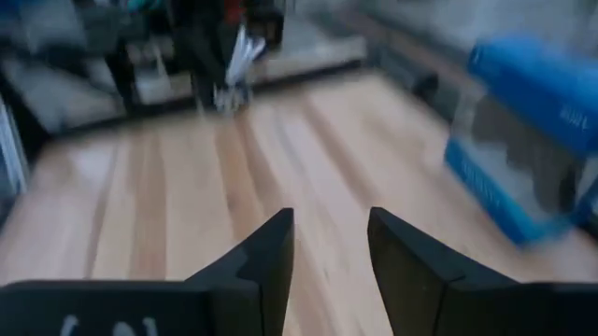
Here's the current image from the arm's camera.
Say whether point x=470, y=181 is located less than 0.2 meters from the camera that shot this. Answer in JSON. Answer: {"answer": false}
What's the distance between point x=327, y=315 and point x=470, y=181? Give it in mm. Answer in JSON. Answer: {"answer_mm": 268}
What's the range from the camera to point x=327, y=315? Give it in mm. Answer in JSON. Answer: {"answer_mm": 311}
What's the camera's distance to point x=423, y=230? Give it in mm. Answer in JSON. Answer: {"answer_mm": 381}
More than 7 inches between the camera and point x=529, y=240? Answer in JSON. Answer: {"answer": true}
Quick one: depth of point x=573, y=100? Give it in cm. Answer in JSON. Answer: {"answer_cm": 25.6}
